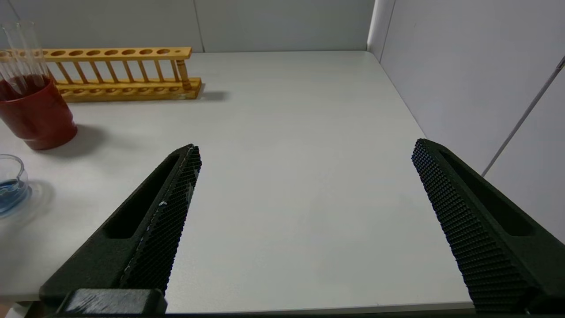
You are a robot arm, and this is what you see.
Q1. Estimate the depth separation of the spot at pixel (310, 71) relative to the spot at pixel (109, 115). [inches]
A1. 6.6 inches.

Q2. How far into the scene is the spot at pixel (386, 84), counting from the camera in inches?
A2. 25.6 inches.

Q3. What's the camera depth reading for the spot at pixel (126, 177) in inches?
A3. 16.0 inches.

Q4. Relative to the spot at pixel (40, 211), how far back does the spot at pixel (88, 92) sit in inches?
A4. 8.6 inches.

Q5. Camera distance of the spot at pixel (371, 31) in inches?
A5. 29.7 inches.

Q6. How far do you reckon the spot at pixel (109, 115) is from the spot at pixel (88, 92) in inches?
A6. 3.6 inches.

